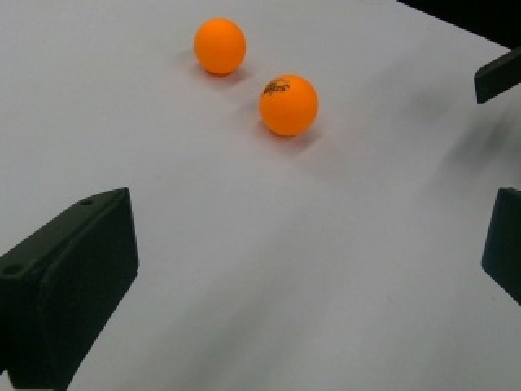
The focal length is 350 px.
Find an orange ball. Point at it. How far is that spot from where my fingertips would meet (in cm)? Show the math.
Where the fingertips would meet: pixel (303, 201), depth ~ 11.2 cm
Orange ball: pixel (220, 38), depth ~ 25.9 cm
Ahead = object depth - fingertip depth = 25.9 - 11.2 = 14.7 cm
Right of the fingertips ~ -4.8 cm
Down from the fingertips ~ -11.8 cm
Distance = sqrt(ahead**2 + right**2 + down**2) = sqrt(14.7**2 + (-4.8)**2 + (-11.8)**2) = 19.5 cm
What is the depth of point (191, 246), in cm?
18.6
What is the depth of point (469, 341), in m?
0.18
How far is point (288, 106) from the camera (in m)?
0.22
